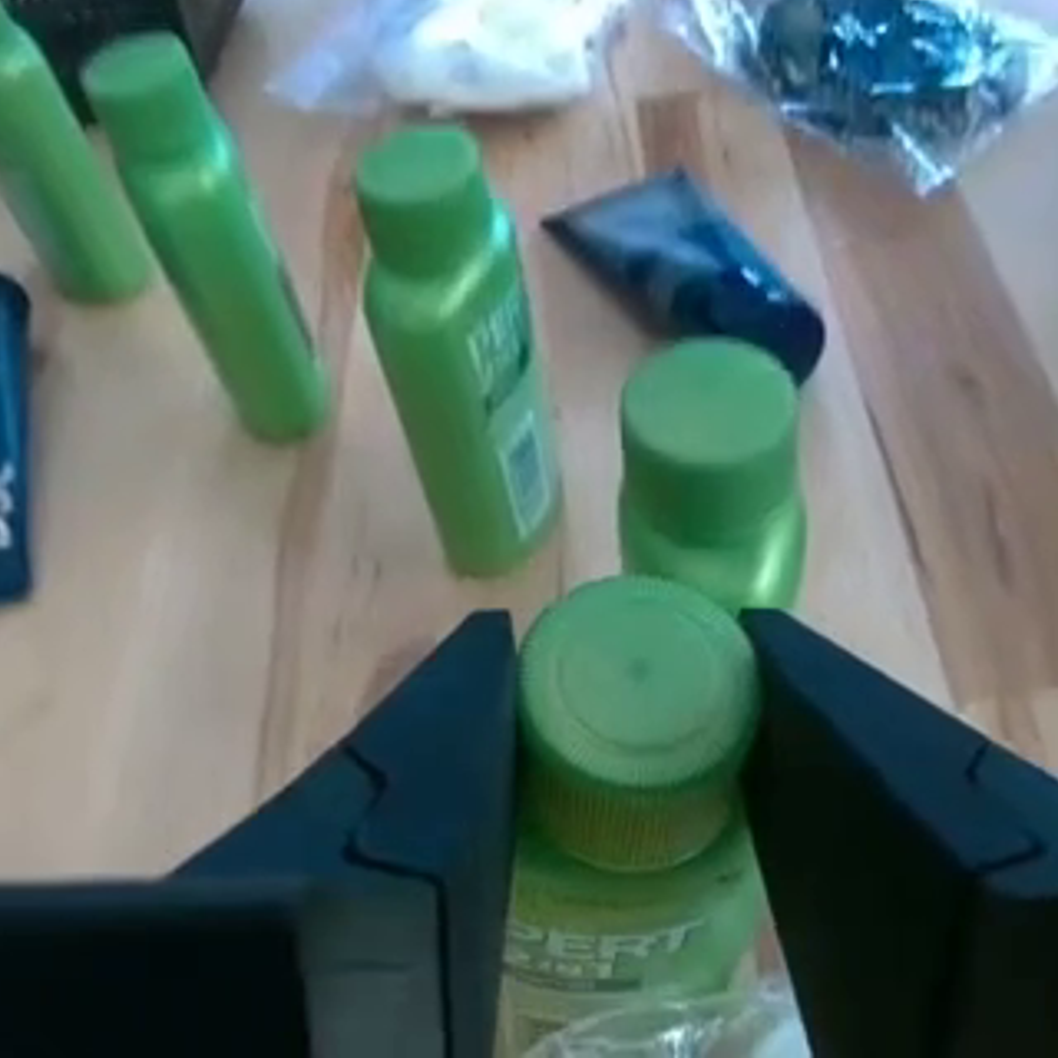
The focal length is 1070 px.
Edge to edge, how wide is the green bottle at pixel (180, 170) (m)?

0.024 meters

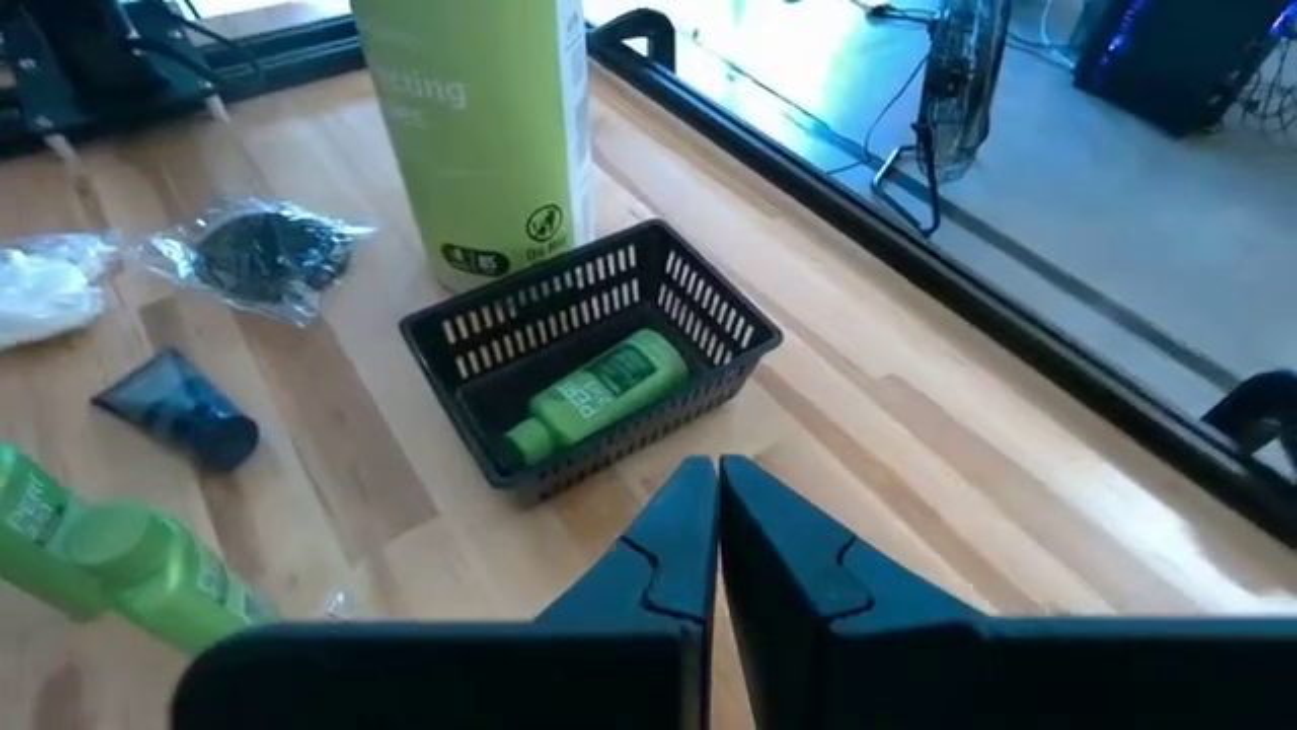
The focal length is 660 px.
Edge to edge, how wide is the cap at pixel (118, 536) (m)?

0.028 meters

